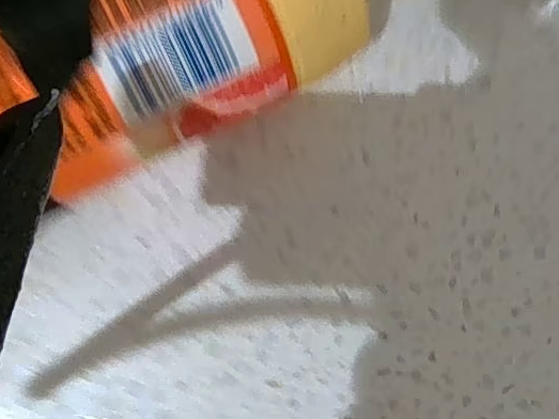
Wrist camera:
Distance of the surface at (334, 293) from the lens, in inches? 8.7
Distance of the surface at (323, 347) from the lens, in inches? 8.6
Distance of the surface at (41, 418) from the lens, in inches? 8.2
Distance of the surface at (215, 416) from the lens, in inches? 8.4
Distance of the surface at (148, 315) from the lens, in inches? 8.4
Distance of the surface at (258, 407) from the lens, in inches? 8.5
